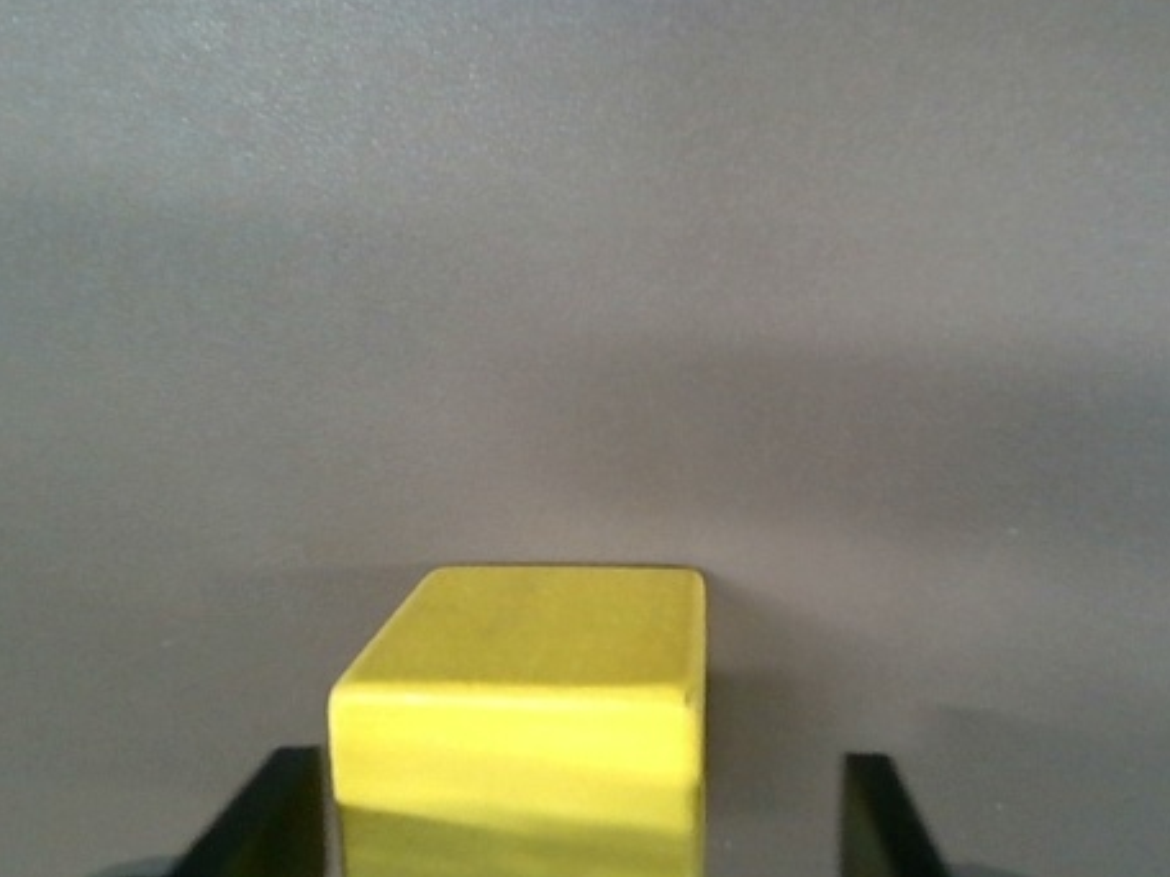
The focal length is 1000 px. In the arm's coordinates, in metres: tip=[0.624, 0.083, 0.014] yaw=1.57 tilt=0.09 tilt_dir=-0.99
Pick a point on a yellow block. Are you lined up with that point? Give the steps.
Yellow block: pixel (517, 814)
Where the gripper would land: (592, 788)
Error right in the image: about -0.006 m
Error up in the image: about 0.015 m, ignoring height (the point only appears below the landing spot because of the viewpoint)
Image right, in the arm's axes = (cos(yaw), sin(yaw)) = (cos(1.57), sin(1.57)) = (0.001, 1.000)
Image up, in the arm's axes = (-sin(yaw), cos(yaw)) = (-1.000, 0.001)
Move = error right * image right + error up * image up = -0.006 * (0.001, 1.000) + 0.015 * (-1.000, 0.001) = (-0.015, -0.006) m
New position = tip + move = (0.624, 0.083) + (-0.015, -0.006) = (0.609, 0.077) m
Length of the move = sqrt((-0.015)^2 + (-0.006)^2) = 0.016 m
Lined up (within 0.02 m)? 0.016 < 0.02, so yes
